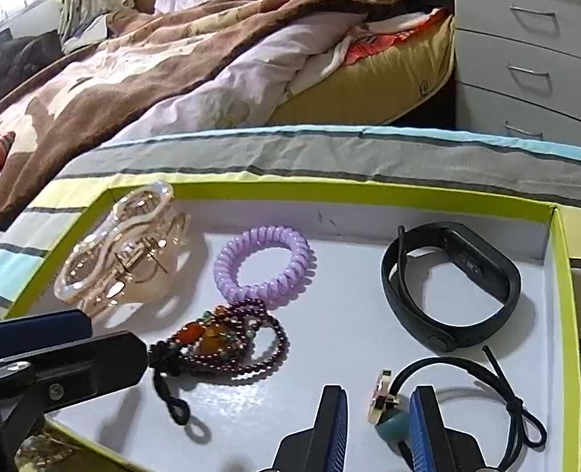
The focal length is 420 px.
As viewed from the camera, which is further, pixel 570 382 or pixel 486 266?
pixel 486 266

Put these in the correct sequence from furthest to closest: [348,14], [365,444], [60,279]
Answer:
[348,14] > [60,279] > [365,444]

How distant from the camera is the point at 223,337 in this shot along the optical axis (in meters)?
0.176

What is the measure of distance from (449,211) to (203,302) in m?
0.129

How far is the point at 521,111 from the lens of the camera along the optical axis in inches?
31.54

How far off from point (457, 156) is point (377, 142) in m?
0.059

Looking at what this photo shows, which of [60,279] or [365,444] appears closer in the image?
[365,444]

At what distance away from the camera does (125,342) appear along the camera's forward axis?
12.9 cm

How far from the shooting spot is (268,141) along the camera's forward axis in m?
0.325

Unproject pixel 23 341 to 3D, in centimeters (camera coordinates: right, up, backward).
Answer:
(-11.4, -3.7, -14.4)

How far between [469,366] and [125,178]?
0.314m

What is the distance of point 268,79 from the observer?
667mm

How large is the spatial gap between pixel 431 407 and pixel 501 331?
8.1cm

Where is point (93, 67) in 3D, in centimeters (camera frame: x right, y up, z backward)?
(-70.0, 59.1, -124.8)

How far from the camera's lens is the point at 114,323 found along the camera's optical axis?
0.700ft

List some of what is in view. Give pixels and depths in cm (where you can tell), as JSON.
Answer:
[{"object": "purple coil tie", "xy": [243, 264]}, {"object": "dark bead bracelet", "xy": [222, 339]}, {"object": "black wristband", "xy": [419, 329], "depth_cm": 15.7}, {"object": "black cord hair tie", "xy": [514, 403]}]

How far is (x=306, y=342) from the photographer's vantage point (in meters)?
0.175

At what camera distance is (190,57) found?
2.931 feet
